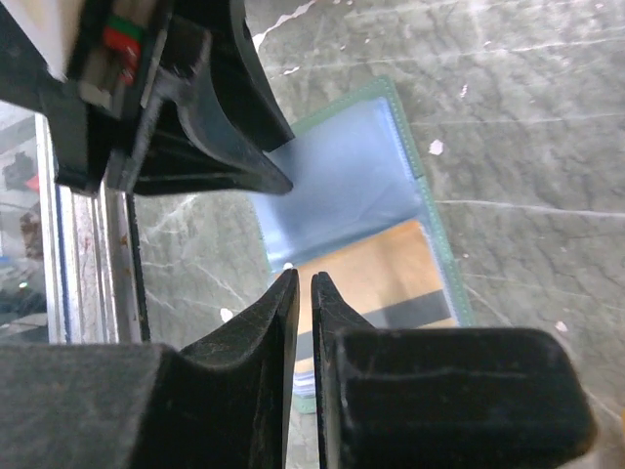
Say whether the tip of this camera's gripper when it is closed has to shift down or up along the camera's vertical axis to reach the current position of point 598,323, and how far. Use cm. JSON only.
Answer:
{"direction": "down", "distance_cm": 2.1}

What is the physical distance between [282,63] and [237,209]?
9.6 cm

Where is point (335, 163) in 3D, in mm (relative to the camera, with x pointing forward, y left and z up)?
(210, -9, 37)

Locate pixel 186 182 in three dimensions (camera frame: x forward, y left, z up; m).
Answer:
(0.175, 0.061, 0.023)

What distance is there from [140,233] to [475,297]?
238 mm

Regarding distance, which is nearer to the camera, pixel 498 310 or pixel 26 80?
pixel 26 80

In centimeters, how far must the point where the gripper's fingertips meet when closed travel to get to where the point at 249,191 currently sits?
6.6

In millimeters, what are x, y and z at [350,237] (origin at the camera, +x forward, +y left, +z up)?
(199, -16, -3)

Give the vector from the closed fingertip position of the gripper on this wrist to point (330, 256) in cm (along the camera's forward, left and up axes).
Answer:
(5.2, -0.9, 0.4)

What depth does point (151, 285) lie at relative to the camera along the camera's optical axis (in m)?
0.278

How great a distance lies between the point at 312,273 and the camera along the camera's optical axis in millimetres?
205

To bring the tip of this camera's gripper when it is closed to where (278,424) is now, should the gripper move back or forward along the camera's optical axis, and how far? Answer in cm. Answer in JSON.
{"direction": "back", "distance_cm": 6.6}

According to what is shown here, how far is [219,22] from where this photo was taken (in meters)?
0.131

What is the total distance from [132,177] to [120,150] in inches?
0.71

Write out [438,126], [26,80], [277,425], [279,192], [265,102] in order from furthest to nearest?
[279,192] → [438,126] → [265,102] → [26,80] → [277,425]

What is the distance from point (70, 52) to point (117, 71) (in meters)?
0.011

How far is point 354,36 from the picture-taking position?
0.219m

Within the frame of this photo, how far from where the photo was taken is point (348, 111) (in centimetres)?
21.4

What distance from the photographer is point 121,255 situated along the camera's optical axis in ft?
1.006

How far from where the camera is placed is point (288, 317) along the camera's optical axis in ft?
0.355

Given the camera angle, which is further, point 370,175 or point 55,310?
point 55,310

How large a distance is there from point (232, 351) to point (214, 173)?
118mm

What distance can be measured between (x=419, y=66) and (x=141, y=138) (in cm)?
14.5

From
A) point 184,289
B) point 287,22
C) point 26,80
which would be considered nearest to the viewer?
point 26,80

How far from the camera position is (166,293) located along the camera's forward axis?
271mm

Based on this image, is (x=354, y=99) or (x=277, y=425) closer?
(x=277, y=425)

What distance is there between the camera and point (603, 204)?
15.8cm
